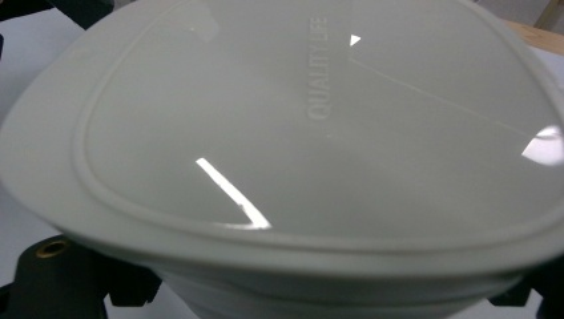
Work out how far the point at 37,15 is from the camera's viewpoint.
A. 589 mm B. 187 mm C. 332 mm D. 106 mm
C. 332 mm
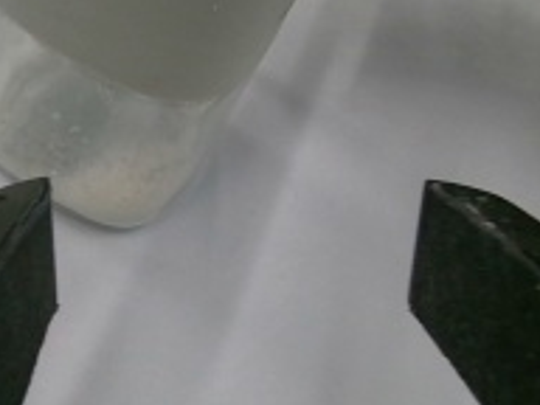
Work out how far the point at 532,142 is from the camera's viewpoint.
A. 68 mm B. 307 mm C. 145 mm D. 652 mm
B. 307 mm
